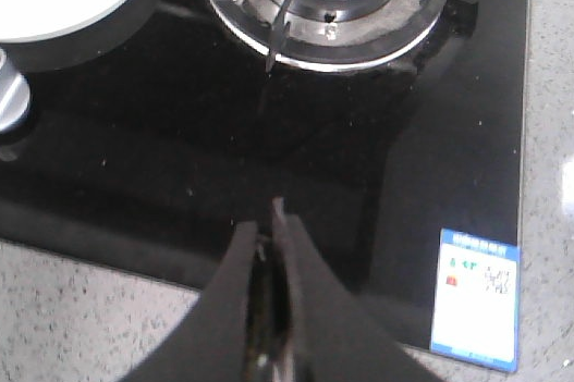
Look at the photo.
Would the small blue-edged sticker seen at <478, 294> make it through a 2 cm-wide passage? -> No.
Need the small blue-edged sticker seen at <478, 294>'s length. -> 68 mm.
